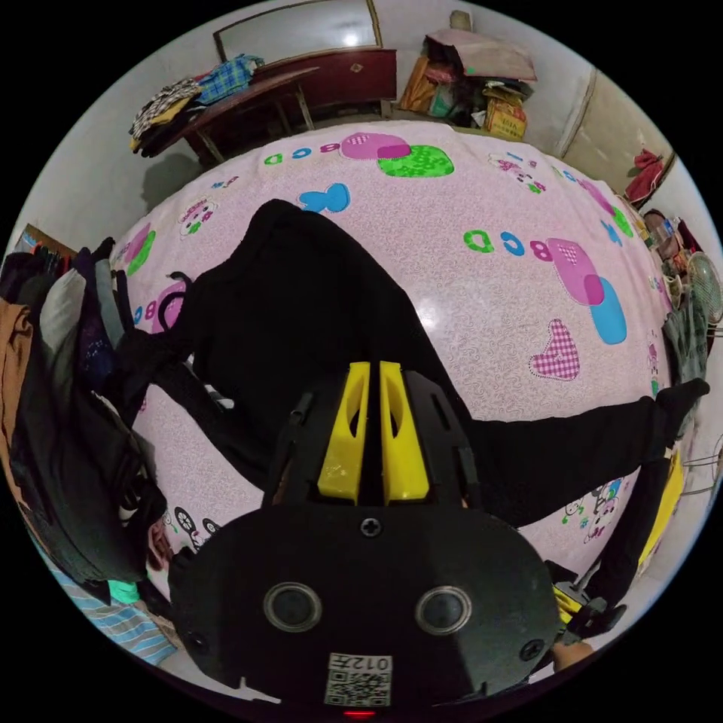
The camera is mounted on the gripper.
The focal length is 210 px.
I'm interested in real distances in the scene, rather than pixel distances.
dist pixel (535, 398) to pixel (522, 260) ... 16 cm
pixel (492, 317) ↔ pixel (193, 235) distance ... 46 cm
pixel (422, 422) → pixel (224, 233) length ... 36 cm
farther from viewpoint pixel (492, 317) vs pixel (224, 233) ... Pixel (224, 233)
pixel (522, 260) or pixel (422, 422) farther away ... Pixel (522, 260)
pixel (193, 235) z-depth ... 25 cm
